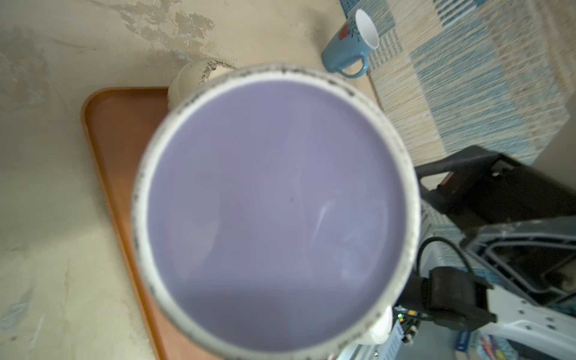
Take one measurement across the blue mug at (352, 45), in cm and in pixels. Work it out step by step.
Actual size ≈ 8.0 cm
Edges: (336, 33), (367, 56)
Size in pixels = √((367 - 336)² + (56 - 33)²) = 39 px
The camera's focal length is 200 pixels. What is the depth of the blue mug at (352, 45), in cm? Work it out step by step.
Distance = focal length · actual size / size in pixels = 200 · 8.0 / 39 = 41.0 cm
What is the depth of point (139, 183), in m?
0.051
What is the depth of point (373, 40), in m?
0.433
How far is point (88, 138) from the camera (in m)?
0.195
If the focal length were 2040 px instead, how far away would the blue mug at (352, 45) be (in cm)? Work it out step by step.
Distance = focal length · actual size / size in pixels = 2040 · 8.0 / 39 = 418.5 cm
